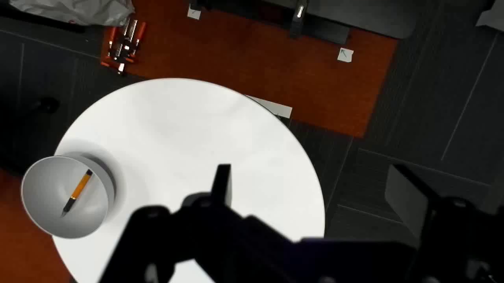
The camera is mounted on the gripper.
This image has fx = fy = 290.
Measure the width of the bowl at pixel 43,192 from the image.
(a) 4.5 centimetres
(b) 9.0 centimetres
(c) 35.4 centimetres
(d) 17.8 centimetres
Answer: (d)
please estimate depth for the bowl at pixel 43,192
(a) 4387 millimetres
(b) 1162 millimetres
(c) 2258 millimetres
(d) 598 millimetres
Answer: (d)
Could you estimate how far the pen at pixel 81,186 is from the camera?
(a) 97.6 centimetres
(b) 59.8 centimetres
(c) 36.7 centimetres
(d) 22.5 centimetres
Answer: (b)
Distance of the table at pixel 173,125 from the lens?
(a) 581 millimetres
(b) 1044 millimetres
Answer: (a)
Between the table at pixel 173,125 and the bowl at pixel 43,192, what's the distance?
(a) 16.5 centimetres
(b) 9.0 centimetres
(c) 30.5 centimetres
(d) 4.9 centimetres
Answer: (c)
